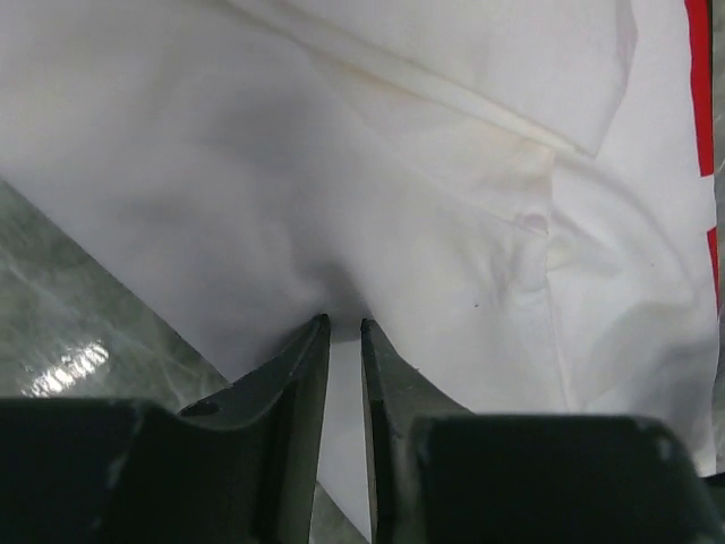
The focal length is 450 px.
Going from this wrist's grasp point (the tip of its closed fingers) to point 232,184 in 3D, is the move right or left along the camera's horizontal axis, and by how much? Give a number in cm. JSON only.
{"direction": "left", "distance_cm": 3.0}

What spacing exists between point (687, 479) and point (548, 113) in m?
0.161

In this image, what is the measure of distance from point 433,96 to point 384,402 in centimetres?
10.9

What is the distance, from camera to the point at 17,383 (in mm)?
117

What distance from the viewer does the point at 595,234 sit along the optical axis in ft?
0.686

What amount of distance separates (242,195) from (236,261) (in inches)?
0.76

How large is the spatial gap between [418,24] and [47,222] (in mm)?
118

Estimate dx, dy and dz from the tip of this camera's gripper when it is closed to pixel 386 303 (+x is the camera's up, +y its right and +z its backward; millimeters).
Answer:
(7, 15, -14)

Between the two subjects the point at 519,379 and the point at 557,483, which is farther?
the point at 519,379

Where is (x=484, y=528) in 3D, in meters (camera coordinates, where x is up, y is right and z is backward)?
(-0.017, 0.008, -0.029)

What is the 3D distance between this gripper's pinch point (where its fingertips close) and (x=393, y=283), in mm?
27

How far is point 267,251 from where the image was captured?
13.5cm

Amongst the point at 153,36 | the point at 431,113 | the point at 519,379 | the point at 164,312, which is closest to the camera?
the point at 153,36

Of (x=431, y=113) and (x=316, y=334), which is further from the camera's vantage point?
(x=431, y=113)

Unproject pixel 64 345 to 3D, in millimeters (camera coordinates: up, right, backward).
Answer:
(-19, -80, -119)

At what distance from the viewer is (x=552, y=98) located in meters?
0.164

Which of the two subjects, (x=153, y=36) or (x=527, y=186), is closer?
(x=153, y=36)

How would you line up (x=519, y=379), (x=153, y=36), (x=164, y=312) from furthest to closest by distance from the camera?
(x=519, y=379)
(x=164, y=312)
(x=153, y=36)

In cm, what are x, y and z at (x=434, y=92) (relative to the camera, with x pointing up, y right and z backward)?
(6.1, 2.4, -14.7)

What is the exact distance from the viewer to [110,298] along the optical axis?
120 mm

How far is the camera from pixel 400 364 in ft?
0.338

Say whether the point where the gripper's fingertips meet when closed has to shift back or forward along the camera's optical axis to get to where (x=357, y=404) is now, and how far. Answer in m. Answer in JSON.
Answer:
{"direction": "forward", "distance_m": 0.024}

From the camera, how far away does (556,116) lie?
168mm

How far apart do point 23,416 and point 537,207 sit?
7.04 inches

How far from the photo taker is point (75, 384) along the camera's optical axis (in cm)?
12.4

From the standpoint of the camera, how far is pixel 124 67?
0.344ft
